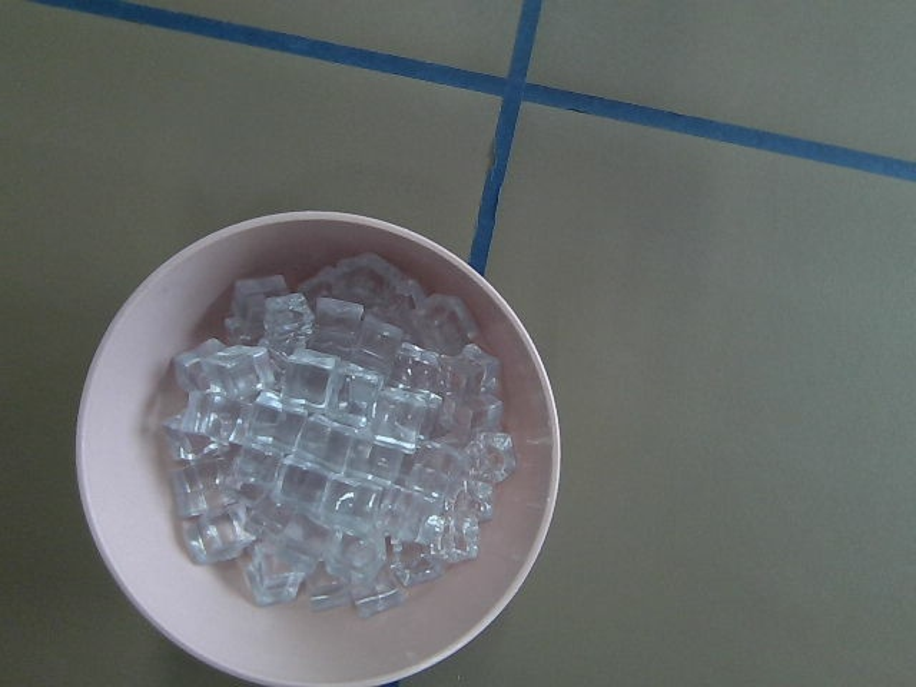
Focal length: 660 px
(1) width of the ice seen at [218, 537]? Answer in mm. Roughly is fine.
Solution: 27
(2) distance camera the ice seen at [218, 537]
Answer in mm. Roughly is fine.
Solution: 325
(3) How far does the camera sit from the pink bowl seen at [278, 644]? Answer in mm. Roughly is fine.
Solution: 306
